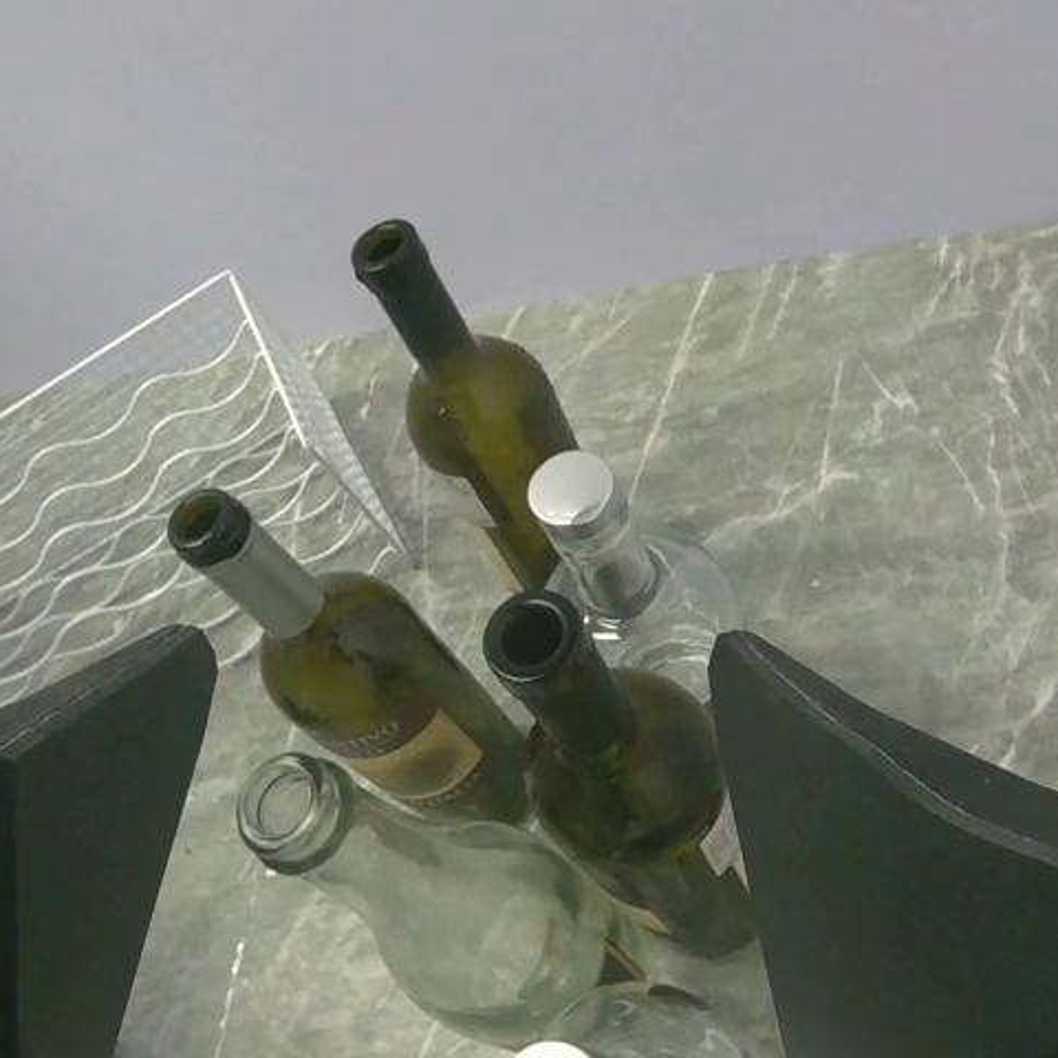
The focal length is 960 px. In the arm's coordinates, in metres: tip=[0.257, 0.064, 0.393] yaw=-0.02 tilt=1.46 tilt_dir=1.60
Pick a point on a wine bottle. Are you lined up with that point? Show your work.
Wine bottle: at (503, 937)
Going straight down, the gripper lands at: (760, 984)
Gap right in the picture ≈ -0.065 m
Gap up in the picture ≈ -0.006 m (as if seen from straight overhead; perspective puts the point's pixel above the landing spot)
Picture right, in the arm's axes = (cos(yaw), sin(yaw)) = (cos(-0.02), sin(-0.02)) = (1.000, -0.020)
Picture up, in the arm's axes = (-sin(yaw), cos(yaw)) = (0.020, 1.000)
Move = gap right × picture right + gap up × picture up = -0.065 × (1.000, -0.020) + (-0.006) × (0.020, 1.000) = (-0.065, -0.005) m
New position = tip + move = (0.257, 0.064) + (-0.065, -0.005) = (0.192, 0.059) m
Distance to move = √((-0.065)² + (-0.005)²) = 0.065 m
Lined up (within 0.02 m)? 0.065 ≥ 0.02, so no
